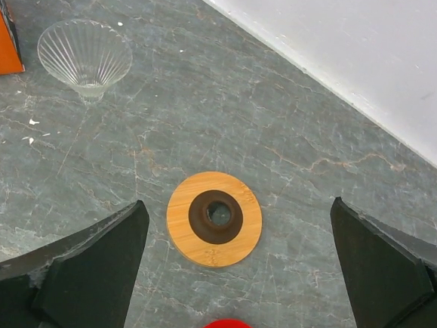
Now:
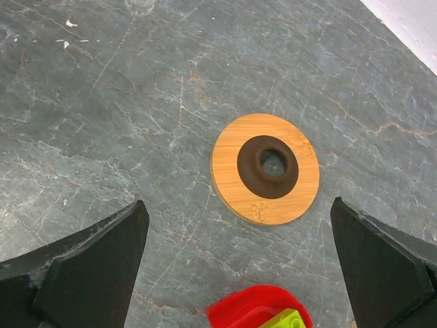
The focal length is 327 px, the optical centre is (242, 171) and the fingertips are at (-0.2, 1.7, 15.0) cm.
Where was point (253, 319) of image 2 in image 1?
out of view
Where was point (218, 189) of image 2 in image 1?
[175, 243]
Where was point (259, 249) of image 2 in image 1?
[217, 289]
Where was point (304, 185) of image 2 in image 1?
[249, 227]
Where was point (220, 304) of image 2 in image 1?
out of view
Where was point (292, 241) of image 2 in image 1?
[245, 276]
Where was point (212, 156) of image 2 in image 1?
[167, 216]
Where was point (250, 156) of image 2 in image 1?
[199, 211]
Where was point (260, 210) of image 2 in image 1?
[213, 255]
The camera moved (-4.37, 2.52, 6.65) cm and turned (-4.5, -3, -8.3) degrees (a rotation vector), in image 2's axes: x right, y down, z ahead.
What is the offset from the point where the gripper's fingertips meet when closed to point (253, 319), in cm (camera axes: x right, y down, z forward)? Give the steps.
Same point in image 1: out of view, so can't triangulate
Depth by eye: about 27.5 cm
Right of the camera = (x - centre x) * depth / focal length = (253 - 242) * 27.5 / 327 = 0.9 cm
Down from the camera = (y - centre y) * depth / focal length = (319 - 171) * 27.5 / 327 = 12.4 cm
From the fingertips = (right, down, depth) - fingertips = (0.9, 12.4, 27.5) - (-0.2, 1.7, 15.0) = (1.1, 10.7, 12.5) cm
Between the fingers? no
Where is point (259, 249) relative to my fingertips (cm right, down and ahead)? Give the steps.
Same point in image 1: (217, 289)
Lens distortion: small
Without the rotation = (217, 289) rotated by (4.5, 3, 8.3) degrees = (220, 257)
Disparity in x = 220 - 259 = -39 px
Pixels from centre = 220 - 242 = -22 px
Depth = (focal length * move right - pixels from centre * move ahead) / disparity = (327 * (-4.37) - (-22) * 6.65) / (-39) = (-1428.99 - (-146.3)) / (-39) = -1282.69 / (-39) = 32.9 cm
Right of the camera = (x - centre x) * depth / focal length = (259 - 242) * 32.9 / 327 = 1.7 cm
Down from the camera = (y - centre y) * depth / focal length = (249 - 171) * 32.9 / 327 = 7.8 cm
From the fingertips = (right, down, depth) - fingertips = (1.7, 7.8, 32.9) - (-0.2, 1.7, 15.0) = (1.9, 6.1, 17.9) cm
Between the fingers? no
